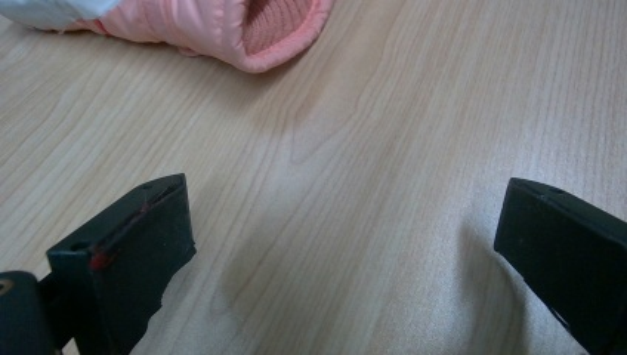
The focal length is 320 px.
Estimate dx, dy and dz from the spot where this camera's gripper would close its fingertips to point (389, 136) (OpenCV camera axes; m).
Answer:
(0.020, -0.023, 0.010)

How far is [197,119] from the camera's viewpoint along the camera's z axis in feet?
0.464

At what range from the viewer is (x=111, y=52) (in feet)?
0.567

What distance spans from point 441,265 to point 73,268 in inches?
3.68

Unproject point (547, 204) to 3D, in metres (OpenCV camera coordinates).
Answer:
(0.050, 0.006, 0.068)

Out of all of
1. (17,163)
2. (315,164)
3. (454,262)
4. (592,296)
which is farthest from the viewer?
(17,163)

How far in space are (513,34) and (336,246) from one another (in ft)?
0.396

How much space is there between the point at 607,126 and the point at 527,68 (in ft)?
0.116

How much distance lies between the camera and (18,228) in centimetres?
12.8

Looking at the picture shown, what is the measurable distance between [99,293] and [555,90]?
0.514ft

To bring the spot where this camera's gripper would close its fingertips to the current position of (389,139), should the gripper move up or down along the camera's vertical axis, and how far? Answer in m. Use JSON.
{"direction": "up", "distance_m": 0.022}

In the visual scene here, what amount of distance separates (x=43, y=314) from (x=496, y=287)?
0.352 feet

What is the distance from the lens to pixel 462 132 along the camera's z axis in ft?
0.393

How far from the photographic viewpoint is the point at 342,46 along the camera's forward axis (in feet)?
0.491

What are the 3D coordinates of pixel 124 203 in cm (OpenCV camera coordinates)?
(-4.4, 0.6, 7.4)

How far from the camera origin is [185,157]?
13.3 centimetres

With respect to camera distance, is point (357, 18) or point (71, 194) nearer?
point (71, 194)

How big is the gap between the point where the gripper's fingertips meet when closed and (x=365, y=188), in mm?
10

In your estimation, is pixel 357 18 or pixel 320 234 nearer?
pixel 320 234

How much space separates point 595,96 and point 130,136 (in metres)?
0.188

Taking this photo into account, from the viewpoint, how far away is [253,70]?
0.425ft

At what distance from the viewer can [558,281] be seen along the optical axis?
66 millimetres

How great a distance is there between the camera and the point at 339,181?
0.387 ft

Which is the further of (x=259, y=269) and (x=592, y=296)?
(x=259, y=269)

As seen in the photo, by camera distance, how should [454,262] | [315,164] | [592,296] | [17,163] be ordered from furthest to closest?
[17,163] → [315,164] → [454,262] → [592,296]

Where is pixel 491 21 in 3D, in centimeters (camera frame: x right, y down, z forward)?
(8.1, -7.1, 14.4)

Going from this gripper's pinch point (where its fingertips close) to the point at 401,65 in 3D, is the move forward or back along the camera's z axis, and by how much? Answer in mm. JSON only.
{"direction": "forward", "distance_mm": 26}
